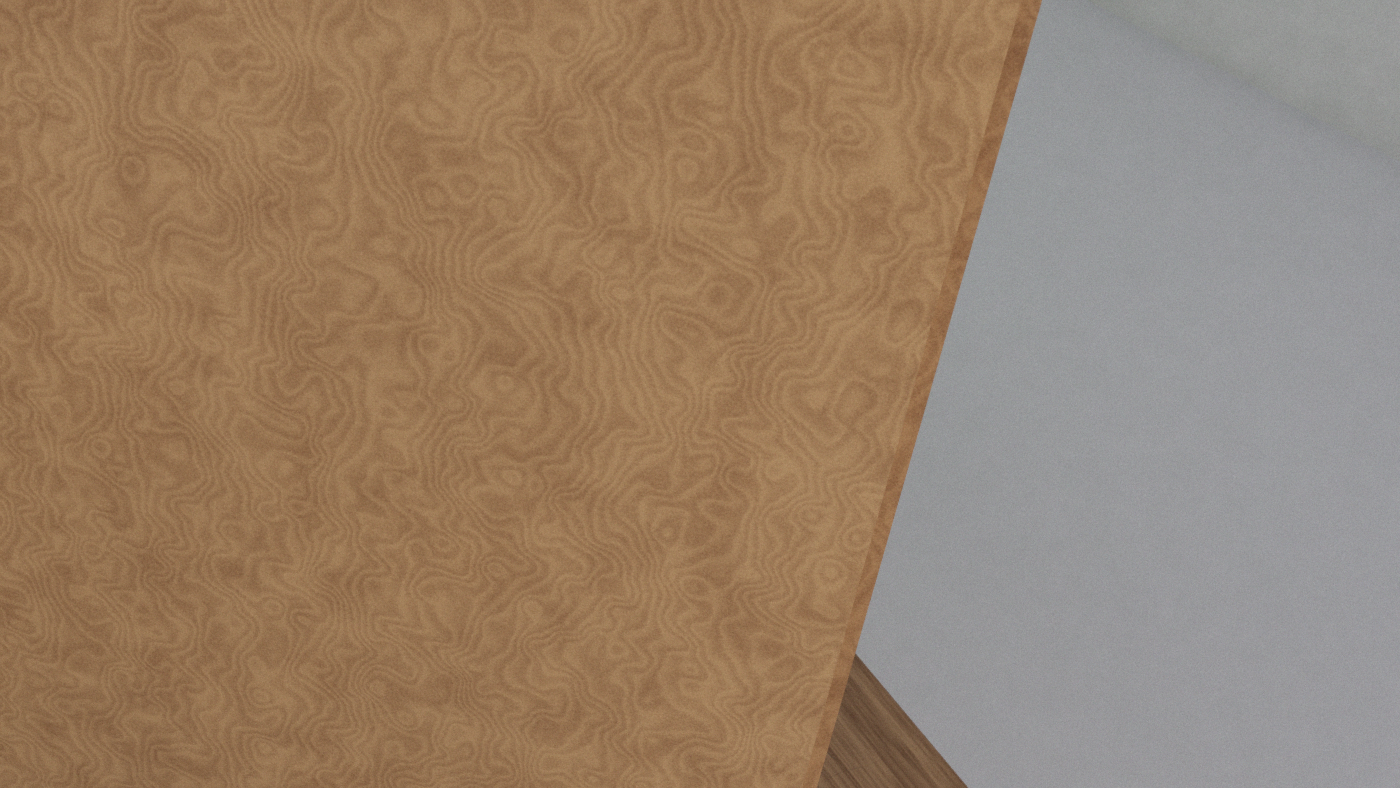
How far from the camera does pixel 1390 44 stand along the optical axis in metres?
3.040

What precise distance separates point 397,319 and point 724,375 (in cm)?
6.8

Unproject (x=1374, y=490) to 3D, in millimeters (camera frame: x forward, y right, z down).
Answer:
(2472, 850, 122)

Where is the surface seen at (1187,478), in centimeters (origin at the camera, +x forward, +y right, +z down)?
(243.8, 60.5, 10.5)

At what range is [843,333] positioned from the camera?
0.376 m

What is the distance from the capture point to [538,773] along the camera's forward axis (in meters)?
0.478

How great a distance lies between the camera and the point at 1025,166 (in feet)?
9.644

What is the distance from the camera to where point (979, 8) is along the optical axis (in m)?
0.329

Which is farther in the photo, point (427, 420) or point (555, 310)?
point (427, 420)

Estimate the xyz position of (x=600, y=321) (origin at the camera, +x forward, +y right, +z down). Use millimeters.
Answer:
(388, -20, -14)

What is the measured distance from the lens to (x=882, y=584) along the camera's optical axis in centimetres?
221.9

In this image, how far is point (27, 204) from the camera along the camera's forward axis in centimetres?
40.5

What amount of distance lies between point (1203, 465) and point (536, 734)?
6.896 ft

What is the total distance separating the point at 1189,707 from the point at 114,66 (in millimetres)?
1921

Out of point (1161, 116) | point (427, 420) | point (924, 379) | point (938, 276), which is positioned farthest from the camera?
point (1161, 116)

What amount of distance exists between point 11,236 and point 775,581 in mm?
177

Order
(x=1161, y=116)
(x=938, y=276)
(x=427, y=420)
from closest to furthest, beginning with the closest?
(x=938, y=276)
(x=427, y=420)
(x=1161, y=116)

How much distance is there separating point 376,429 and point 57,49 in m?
0.101

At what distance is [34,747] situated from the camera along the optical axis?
20.52 inches

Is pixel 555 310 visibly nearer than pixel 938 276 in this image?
No

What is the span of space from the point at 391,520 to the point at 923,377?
127 mm

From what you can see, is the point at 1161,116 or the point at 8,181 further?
the point at 1161,116

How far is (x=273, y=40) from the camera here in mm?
366
